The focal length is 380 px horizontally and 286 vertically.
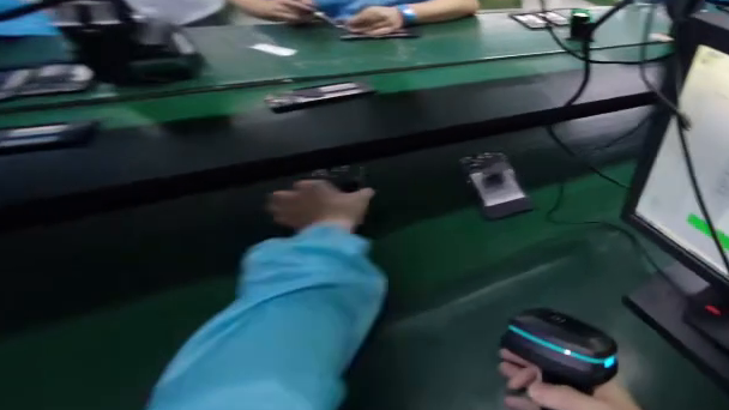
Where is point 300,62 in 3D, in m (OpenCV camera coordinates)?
(-0.133, -0.398, 0.980)

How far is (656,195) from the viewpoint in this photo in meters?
0.304

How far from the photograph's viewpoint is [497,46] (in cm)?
107.3

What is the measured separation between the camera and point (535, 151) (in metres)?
0.586

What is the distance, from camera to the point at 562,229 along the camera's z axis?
475 mm

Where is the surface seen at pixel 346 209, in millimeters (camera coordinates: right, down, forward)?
(-21, 6, 548)

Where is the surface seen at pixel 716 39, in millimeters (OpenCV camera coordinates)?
(171, -123, 143)

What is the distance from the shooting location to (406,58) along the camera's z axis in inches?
36.09

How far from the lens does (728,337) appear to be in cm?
29.7

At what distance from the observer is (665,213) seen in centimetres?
30.7

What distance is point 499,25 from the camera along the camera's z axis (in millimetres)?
1095

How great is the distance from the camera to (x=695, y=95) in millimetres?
182
